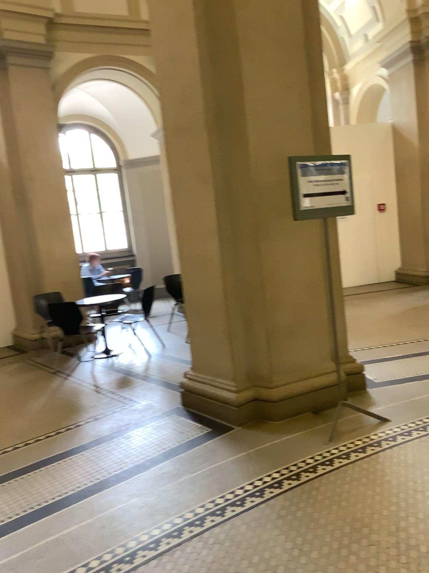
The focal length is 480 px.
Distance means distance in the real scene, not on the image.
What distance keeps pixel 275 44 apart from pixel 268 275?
1642mm

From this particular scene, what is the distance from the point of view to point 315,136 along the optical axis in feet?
12.2

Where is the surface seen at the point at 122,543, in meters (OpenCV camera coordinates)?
(-0.43, 1.21, 2.26)

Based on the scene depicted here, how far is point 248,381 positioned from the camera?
3.64 metres

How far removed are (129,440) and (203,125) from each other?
2294 millimetres

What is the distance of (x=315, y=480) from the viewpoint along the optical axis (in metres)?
2.61

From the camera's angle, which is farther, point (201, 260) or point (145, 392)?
point (145, 392)

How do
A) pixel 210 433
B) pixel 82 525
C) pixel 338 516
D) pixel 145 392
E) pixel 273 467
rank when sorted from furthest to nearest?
pixel 145 392 > pixel 210 433 > pixel 273 467 > pixel 82 525 > pixel 338 516

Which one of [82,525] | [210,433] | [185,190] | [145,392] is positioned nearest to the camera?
[82,525]

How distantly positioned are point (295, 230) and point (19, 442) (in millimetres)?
2582

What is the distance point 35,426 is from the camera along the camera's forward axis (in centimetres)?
386

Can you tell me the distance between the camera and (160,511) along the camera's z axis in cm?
248

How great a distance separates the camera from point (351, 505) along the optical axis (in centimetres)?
235

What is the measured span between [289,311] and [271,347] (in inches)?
11.8

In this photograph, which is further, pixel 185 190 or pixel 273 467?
pixel 185 190

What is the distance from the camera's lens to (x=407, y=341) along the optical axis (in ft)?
16.1

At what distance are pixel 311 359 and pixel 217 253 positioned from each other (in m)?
1.11

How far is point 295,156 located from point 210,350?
1.58 metres

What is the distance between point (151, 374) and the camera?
4.89 m

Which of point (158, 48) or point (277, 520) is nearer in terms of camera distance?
point (277, 520)

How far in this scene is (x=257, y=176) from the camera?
341 centimetres

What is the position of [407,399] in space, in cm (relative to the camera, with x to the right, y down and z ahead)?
(143, 84, 355)

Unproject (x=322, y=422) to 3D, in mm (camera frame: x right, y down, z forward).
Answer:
(752, 941, 3338)
